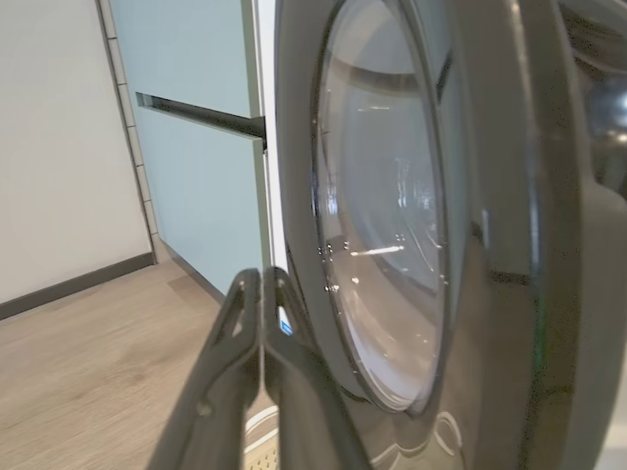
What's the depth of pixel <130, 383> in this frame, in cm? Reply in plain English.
From the viewpoint of this photo, pixel <130, 383> is 82 centimetres away.
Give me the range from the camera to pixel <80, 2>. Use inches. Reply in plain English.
Relative to the camera, pixel <80, 2> sits at a depth of 35 inches.
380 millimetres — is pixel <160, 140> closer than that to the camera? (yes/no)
no
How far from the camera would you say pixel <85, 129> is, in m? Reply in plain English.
The camera sees pixel <85, 129> at a depth of 0.99 metres.
